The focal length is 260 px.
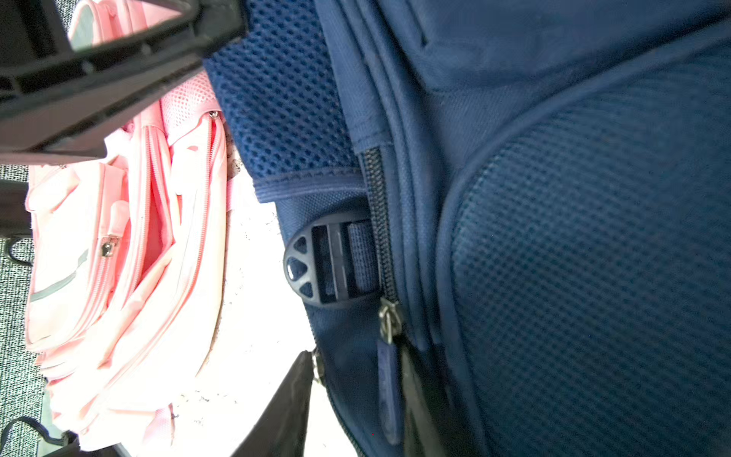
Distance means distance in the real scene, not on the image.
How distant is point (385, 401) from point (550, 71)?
0.105m

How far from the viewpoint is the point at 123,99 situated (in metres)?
0.088

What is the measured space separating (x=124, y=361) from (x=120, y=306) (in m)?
0.040

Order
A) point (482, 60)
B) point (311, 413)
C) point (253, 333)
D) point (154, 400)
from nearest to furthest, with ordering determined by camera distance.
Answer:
point (482, 60) < point (311, 413) < point (253, 333) < point (154, 400)

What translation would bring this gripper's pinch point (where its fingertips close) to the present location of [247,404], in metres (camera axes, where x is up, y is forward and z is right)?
(-0.076, 0.097, -0.083)

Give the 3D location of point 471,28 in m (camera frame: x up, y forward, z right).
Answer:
(0.044, 0.062, 0.028)

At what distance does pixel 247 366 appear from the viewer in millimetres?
194

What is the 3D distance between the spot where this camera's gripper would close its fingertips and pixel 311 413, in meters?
0.098

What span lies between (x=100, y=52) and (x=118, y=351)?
21.8cm

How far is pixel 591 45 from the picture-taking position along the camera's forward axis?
2.30 inches

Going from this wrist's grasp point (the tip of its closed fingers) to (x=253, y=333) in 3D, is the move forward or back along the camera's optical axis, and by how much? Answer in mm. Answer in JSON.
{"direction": "forward", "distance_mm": 98}

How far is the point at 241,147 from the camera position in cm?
8.6

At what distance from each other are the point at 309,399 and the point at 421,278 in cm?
5.5

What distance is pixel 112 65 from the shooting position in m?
0.078

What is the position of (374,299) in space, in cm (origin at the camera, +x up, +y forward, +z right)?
(-2.8, 10.4, 0.7)

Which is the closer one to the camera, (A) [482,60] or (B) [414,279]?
(A) [482,60]

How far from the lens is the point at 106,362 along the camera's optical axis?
0.665ft

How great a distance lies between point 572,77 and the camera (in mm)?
62

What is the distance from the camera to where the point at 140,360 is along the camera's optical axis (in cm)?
20.5

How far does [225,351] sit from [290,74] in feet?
0.677

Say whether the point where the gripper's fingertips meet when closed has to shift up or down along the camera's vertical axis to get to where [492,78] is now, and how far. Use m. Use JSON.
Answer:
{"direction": "up", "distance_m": 0.086}

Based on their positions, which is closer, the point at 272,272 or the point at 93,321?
the point at 272,272

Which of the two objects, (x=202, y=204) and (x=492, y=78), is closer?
(x=492, y=78)

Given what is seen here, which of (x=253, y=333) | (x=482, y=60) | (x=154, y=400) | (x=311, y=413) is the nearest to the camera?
(x=482, y=60)

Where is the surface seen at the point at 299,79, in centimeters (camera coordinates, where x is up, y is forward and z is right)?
(4.5, 8.6, -2.0)

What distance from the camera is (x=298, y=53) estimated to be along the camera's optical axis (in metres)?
0.085

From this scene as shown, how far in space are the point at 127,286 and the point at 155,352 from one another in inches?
2.15
